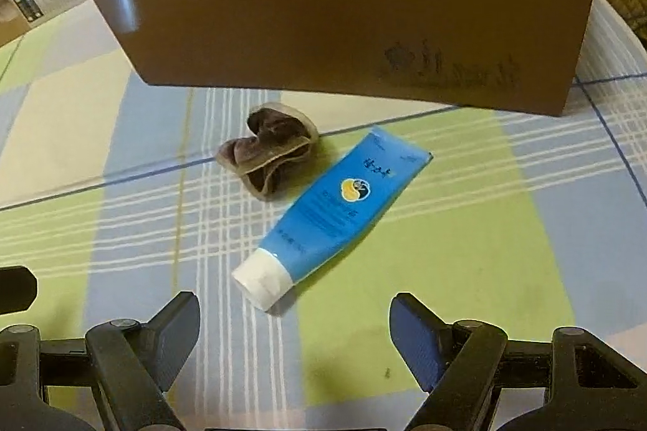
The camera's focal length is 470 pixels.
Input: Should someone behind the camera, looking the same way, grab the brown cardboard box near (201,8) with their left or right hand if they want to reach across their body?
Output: right
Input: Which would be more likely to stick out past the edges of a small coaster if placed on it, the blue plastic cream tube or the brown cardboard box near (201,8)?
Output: the brown cardboard box
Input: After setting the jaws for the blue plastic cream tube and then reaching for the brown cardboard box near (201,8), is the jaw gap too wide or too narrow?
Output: too narrow
